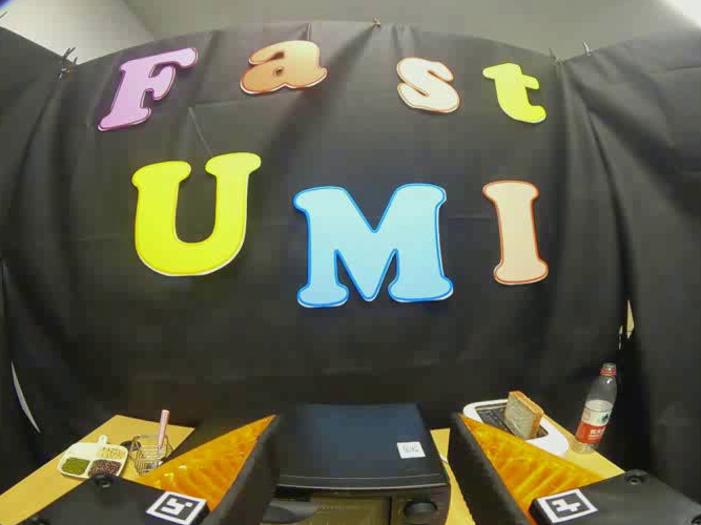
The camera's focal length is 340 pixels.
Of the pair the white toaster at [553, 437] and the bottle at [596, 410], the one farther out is the bottle.
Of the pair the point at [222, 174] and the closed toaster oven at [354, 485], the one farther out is the point at [222, 174].
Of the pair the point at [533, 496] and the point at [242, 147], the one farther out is the point at [242, 147].
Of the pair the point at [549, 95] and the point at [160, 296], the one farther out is the point at [549, 95].
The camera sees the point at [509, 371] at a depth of 75.5 centimeters.
